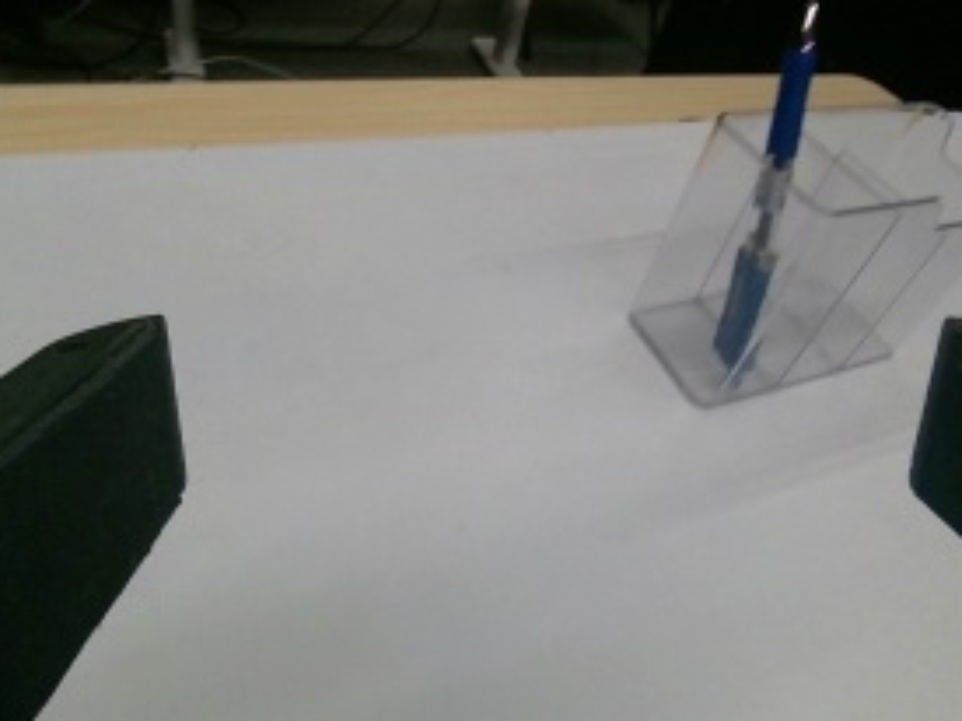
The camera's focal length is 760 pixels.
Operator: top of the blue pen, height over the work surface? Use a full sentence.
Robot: Measured up from the work surface, the highest point of the blue pen is at 12.2 cm.
